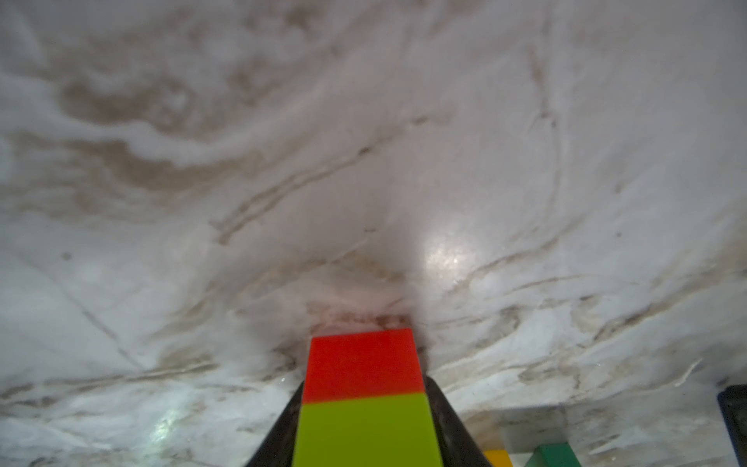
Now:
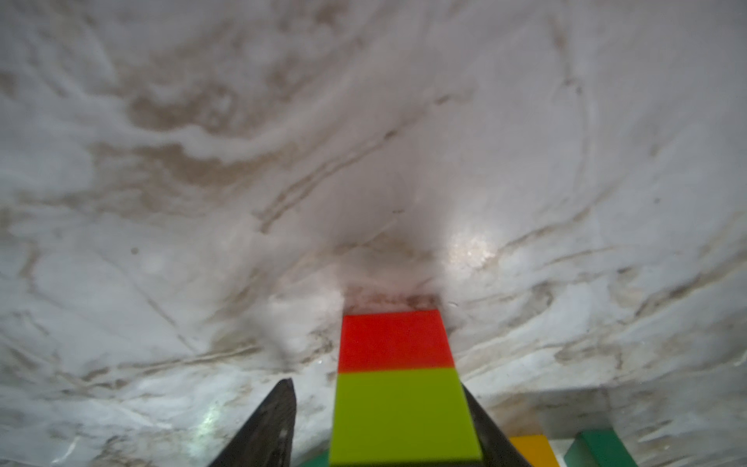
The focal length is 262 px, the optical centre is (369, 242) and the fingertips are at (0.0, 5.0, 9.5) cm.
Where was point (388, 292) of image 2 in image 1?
[357, 311]
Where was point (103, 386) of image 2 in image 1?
[26, 404]
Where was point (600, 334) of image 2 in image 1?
[561, 357]
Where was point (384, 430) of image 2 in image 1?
[346, 462]
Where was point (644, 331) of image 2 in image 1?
[600, 354]
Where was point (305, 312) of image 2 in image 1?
[267, 329]
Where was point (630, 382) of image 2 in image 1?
[585, 401]
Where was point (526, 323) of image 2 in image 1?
[493, 345]
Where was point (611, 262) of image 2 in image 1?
[574, 290]
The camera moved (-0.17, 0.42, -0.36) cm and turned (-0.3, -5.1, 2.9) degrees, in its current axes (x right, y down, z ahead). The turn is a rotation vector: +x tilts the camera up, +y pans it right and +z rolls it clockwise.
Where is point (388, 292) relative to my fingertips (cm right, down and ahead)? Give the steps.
Match in image 1: (357, 311)
Lens distortion: small
With the camera's turn undone = (357, 311) rotated by (0.3, 5.1, -2.9) degrees = (384, 309)
Shift in y = 309 − 292 = 17 px
Pixels from centre = 309 − 242 = 67 px
Depth = (focal length × move down − pixels from centre × move ahead) ÷ shift = (262 × 0.42 − 67 × (-0.36)) ÷ 17 = (110.04 − (-24.12)) ÷ 17 = 134.16 ÷ 17 = 7.9 cm
Right of the camera = (x − centre x) × depth ÷ focal length = (388 − 369) × 7.9 ÷ 262 = 0.6 cm
Down from the camera = (y − centre y) × depth ÷ focal length = (292 − 242) × 7.9 ÷ 262 = 1.5 cm
From the fingertips = (right, down, depth) − fingertips = (0.6, 1.5, 7.9) − (0.0, 5.0, 9.5) = (0.6, -3.5, -1.6) cm
Between the fingers? no
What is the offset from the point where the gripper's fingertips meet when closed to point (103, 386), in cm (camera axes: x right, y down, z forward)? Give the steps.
Match in image 1: (26, 404)
Lens distortion: small
With the camera's turn undone = (26, 404) rotated by (0.3, 5.1, -2.9) degrees = (91, 401)
Shift in y = 401 − 386 = 15 px
Pixels from centre = 401 − 242 = 159 px
Depth = (focal length × move down − pixels from centre × move ahead) ÷ shift = (262 × 0.42 − 159 × (-0.36)) ÷ 15 = (110.04 − (-57.24)) ÷ 15 = 167.28 ÷ 15 = 11.2 cm
Right of the camera ≈ -11.4 cm
Down from the camera ≈ 5.8 cm
From the fingertips = (right, down, depth) − fingertips = (-11.4, 5.8, 11.2) − (0.0, 5.0, 9.5) = (-11.4, 0.8, 1.7) cm
Between the fingers? no
